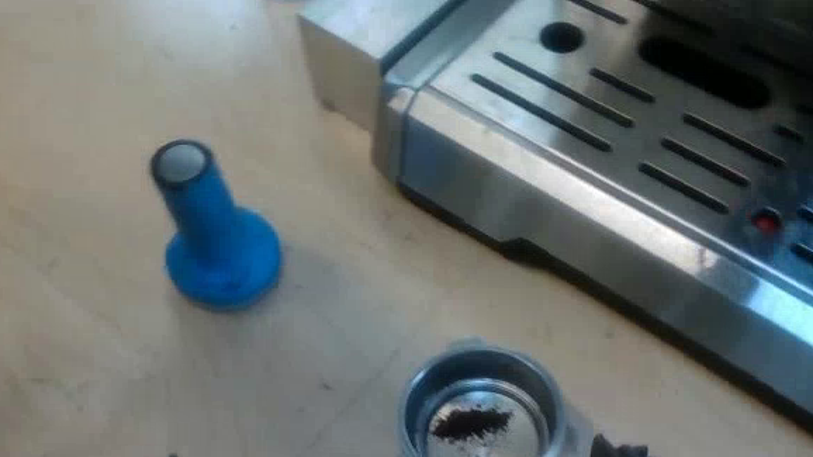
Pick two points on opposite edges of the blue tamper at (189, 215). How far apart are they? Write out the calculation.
True size ≈ 7.4 cm
Endpoints: (149, 165), (259, 300)
Size in the image = √((259 − 149)² + (300 − 165)²) = 174 px
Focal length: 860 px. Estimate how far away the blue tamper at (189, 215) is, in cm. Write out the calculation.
Depth = focal length × true size ÷ size in the image = 860 × 7.4 ÷ 174 = 36.6 cm
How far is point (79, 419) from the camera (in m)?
0.355
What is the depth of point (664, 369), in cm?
34.2
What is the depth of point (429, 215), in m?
0.391
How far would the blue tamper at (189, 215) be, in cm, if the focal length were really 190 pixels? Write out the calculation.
Depth = focal length × true size ÷ size in the image = 190 × 7.4 ÷ 174 = 8.1 cm
